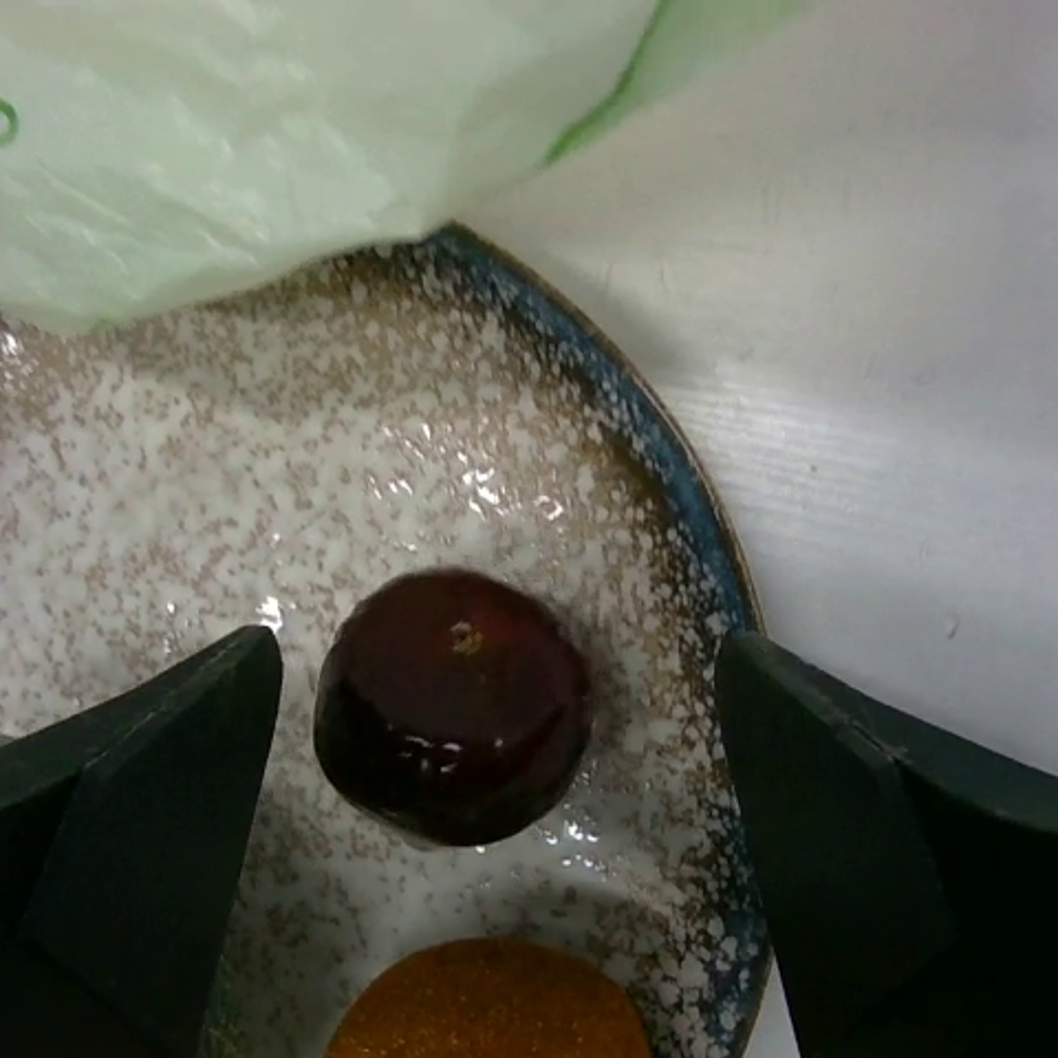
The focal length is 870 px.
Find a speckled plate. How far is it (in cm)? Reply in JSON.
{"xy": [40, 516], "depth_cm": 23.1}
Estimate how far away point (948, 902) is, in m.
0.071
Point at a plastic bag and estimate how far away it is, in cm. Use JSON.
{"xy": [113, 159], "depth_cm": 14.9}
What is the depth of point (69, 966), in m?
0.078
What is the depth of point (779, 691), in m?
0.114
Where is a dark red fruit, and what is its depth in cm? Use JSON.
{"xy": [455, 684], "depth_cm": 15.5}
